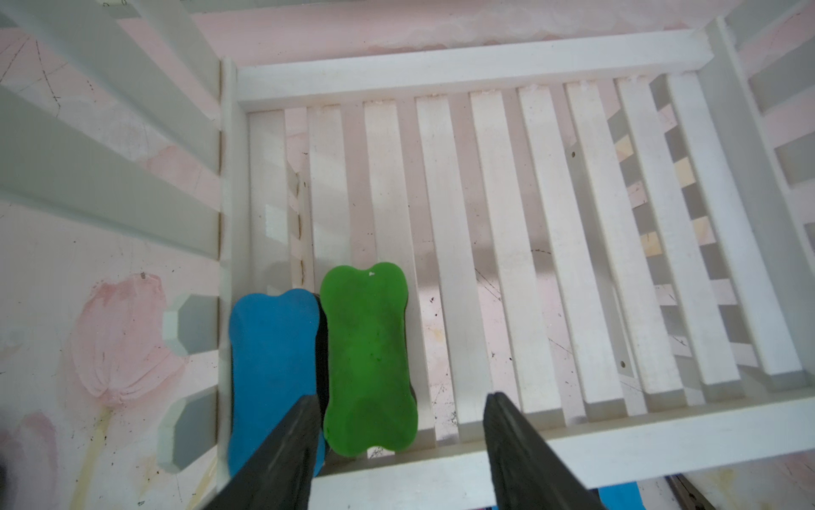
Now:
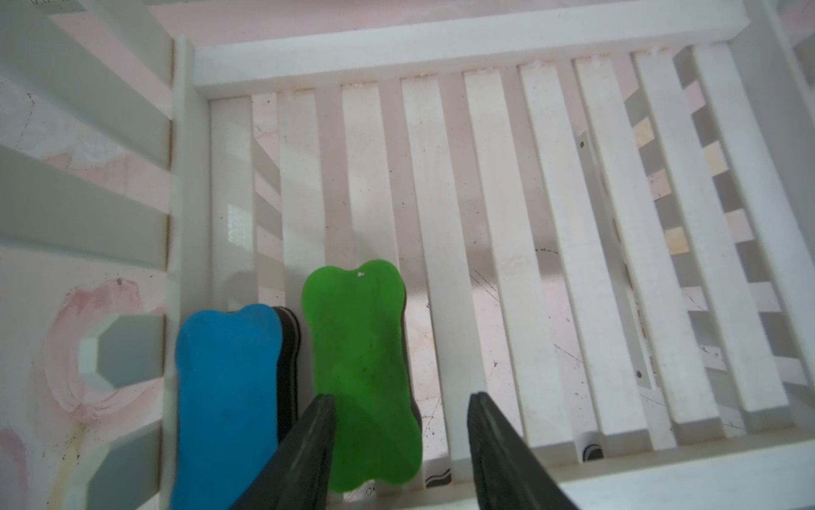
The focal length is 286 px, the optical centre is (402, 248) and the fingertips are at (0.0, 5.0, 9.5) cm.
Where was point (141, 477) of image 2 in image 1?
[207, 429]
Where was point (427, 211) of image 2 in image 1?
[438, 213]
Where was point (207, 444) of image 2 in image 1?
[258, 404]
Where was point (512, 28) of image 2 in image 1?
[512, 56]
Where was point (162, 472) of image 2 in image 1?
[219, 428]
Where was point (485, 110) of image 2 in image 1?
[488, 125]
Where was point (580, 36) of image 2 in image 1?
[570, 65]
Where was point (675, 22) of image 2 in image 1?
[651, 54]
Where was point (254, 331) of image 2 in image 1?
[296, 311]
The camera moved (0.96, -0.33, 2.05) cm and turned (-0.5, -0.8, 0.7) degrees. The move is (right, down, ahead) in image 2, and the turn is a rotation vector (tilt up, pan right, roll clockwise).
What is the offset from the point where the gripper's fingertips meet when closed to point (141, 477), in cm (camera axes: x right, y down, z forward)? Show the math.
Same point in image 1: (207, 429)
Lens distortion: small
Without the rotation = (207, 429) rotated by (0.5, 0.8, -0.7) degrees = (216, 426)
Disparity in x = 216 - 141 = 75 px
Pixels from centre = 216 - 402 = -186 px
Depth = (focal length * move right - pixels from centre * move ahead) / disparity = (286 * 0.96 - (-186) * 2.05) / 75 = (274.56 - (-381.3)) / 75 = 655.86 / 75 = 8.7 cm
Right of the camera ~ -8.0 cm
Down from the camera ~ 6.6 cm
From the fingertips = (right, down, depth) - fingertips = (-8.0, 6.6, 8.7) - (0.0, 5.0, 9.5) = (-8.0, 1.6, -0.8) cm
Would closing now pinch that exact spot? no
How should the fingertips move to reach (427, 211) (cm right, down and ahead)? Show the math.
Same point in image 1: (438, 213)
Lens distortion: small
Without the rotation = (438, 213) rotated by (0.5, 0.8, -0.7) degrees = (442, 210)
Disparity in x = 442 - 427 = 15 px
Pixels from centre = 442 - 402 = 40 px
Depth = (focal length * move right - pixels from centre * move ahead) / disparity = (286 * 0.96 - 40 * 2.05) / 15 = (274.56 - 82) / 15 = 192.56 / 15 = 12.8 cm
Right of the camera ~ 1.1 cm
Down from the camera ~ -1.5 cm
From the fingertips = (right, down, depth) - fingertips = (1.1, -1.5, 12.8) - (0.0, 5.0, 9.5) = (1.1, -6.5, 3.3) cm
Would closing now pinch that exact spot? no
